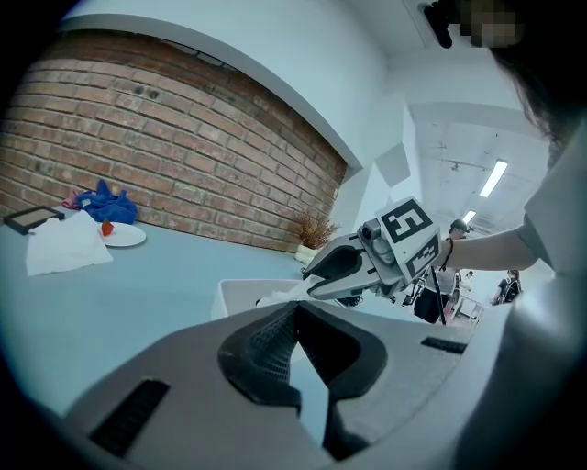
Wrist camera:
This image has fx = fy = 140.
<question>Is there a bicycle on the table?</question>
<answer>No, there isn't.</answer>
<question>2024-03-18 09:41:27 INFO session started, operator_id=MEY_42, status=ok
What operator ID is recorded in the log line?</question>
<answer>MEY_42</answer>
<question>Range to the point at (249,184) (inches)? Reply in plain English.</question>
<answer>Close to 22 inches.</answer>
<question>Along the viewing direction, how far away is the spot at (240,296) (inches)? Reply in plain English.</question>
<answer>Roughly 8 inches from the viewpoint.</answer>
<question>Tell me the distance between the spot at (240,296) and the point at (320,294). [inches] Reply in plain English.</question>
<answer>Around 5 inches.</answer>
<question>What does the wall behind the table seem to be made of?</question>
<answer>The wall seems to be made of brick.</answer>
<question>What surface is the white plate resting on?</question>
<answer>The plate is resting on a light blue tabletop.</answer>
